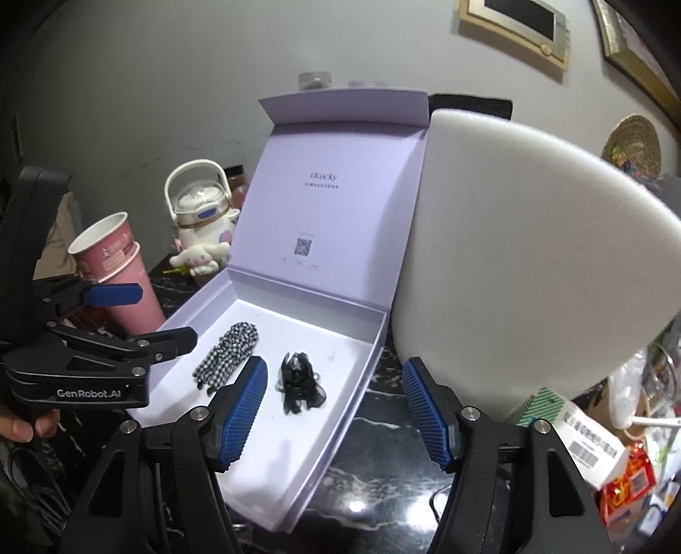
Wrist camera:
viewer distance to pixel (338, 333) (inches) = 12
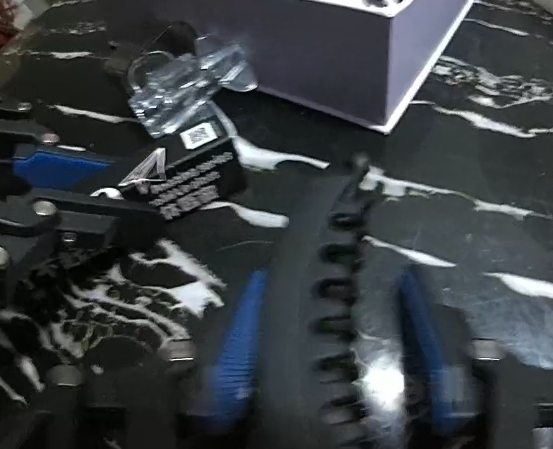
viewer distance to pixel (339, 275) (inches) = 5
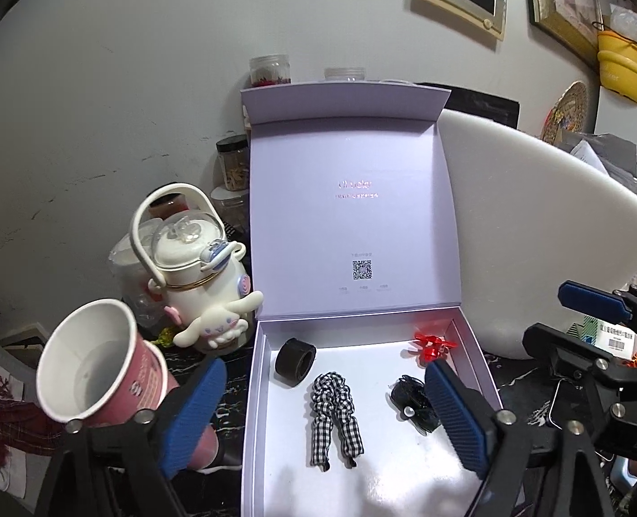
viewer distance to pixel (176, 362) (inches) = 12
